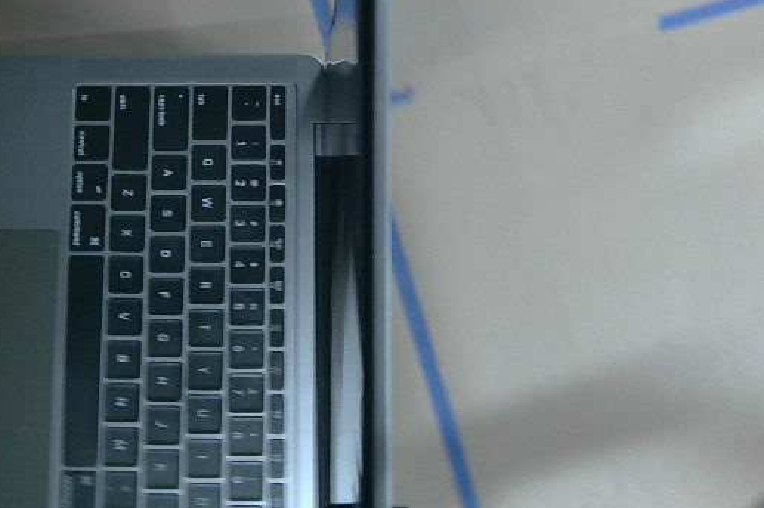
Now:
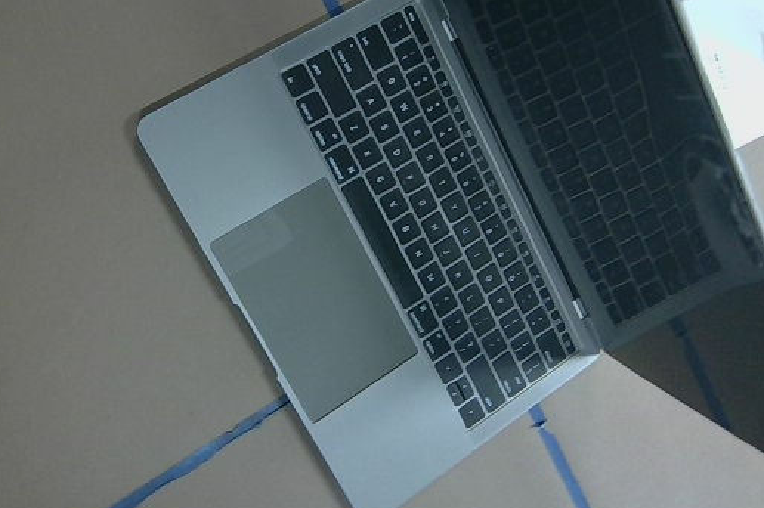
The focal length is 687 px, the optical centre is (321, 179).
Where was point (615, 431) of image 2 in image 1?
out of view
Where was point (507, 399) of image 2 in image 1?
out of view
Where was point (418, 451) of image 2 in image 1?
out of view
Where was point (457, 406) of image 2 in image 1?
out of view
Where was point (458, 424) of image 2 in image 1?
out of view
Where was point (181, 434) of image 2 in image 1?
out of view
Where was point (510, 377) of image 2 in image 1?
out of view
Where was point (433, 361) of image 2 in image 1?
out of view
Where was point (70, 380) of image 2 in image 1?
out of view
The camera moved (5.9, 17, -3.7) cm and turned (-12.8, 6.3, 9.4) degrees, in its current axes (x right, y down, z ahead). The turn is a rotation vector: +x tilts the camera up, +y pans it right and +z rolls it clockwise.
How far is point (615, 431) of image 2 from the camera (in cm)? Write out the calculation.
In image 1: out of view, so can't triangulate
Depth ≈ 52.3 cm
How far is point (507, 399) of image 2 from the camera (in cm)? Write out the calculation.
In image 1: out of view, so can't triangulate
Depth ≈ 48.9 cm
